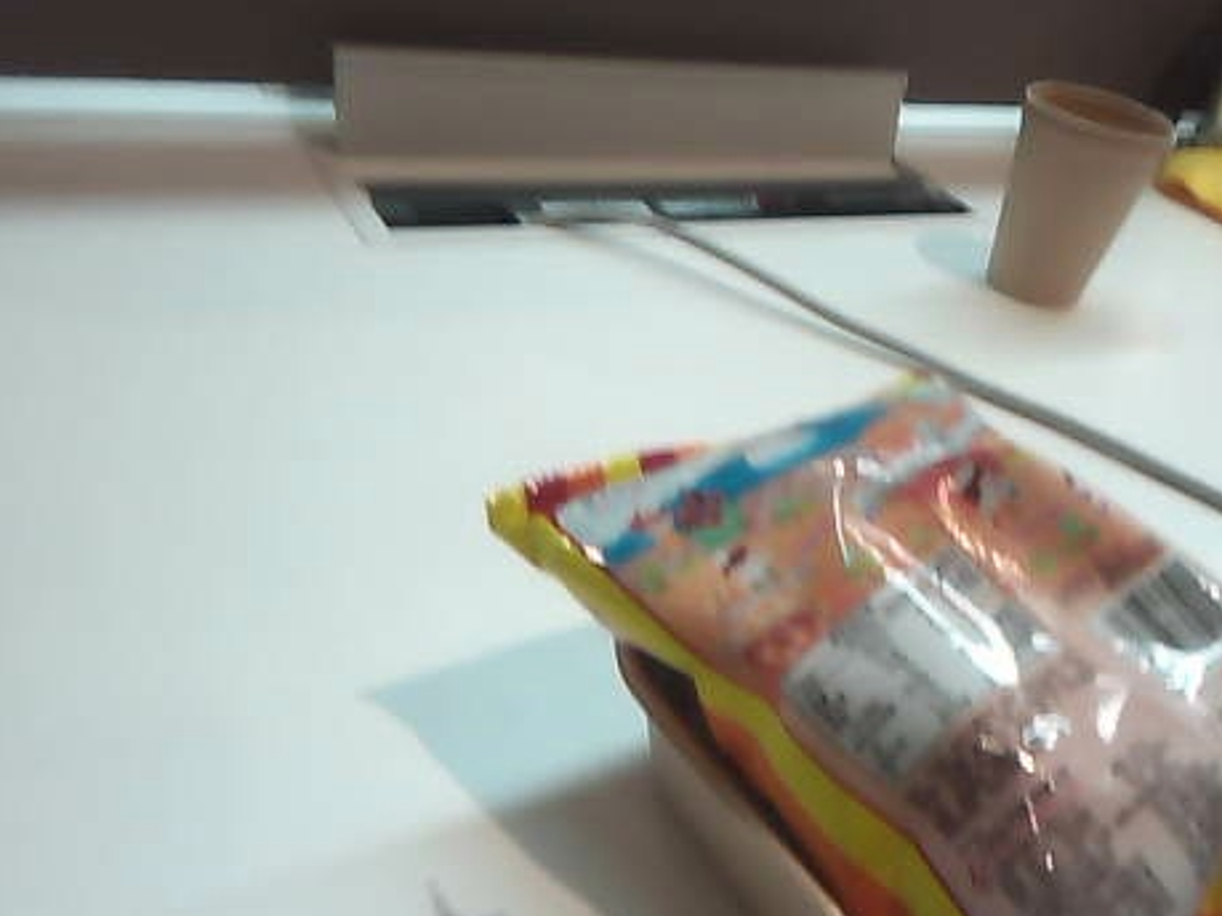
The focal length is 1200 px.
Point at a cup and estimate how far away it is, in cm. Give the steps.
Location: (1090, 145)
Edge pixels: (1058, 306), (1104, 90)
Size in the image = √((1104 - 1058)² + (306 - 90)²) = 221 px
Physical size ≈ 11.6 cm
Depth = focal length × physical size / size in the image = 1200 × 11.6 / 221 = 63.0 cm
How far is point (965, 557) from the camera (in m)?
0.27
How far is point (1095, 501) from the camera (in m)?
0.28
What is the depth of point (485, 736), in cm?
33.1
